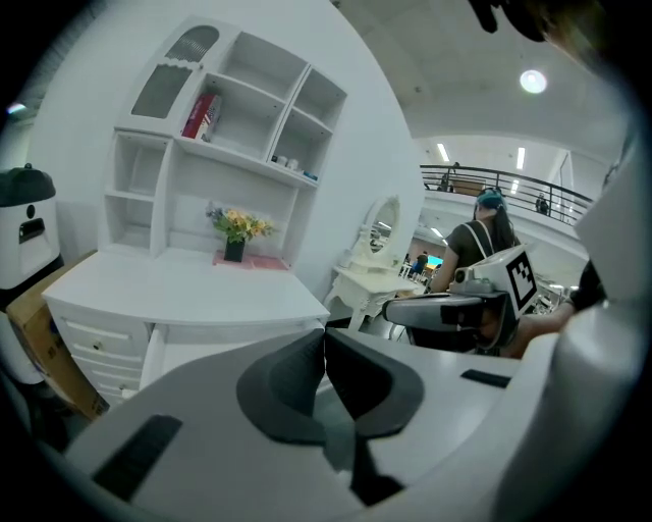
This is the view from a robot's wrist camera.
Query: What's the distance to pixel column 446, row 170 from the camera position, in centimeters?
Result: about 332.4 centimeters
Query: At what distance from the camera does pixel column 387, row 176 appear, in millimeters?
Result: about 1426 millimeters
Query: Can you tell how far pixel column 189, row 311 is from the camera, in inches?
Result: about 13.3 inches
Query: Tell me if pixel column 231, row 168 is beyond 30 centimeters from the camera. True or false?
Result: true
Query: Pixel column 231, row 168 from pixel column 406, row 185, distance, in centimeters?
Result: about 187.8 centimeters
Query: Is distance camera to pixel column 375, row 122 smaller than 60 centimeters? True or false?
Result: false
